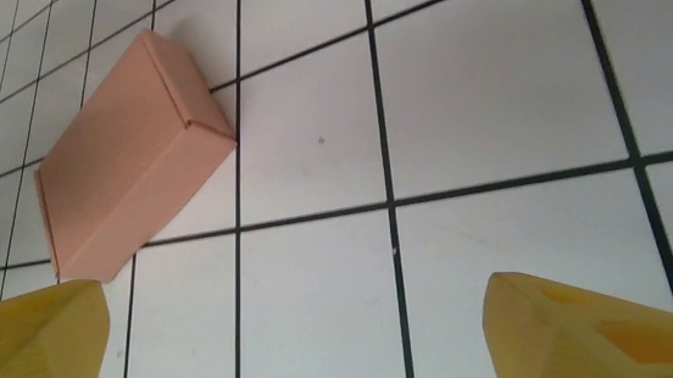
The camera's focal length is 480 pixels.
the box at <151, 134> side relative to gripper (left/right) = left
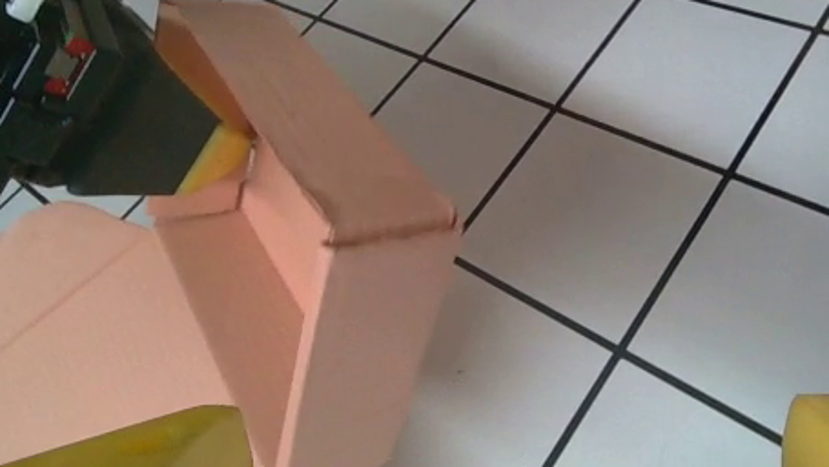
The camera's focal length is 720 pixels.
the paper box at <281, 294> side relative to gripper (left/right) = left
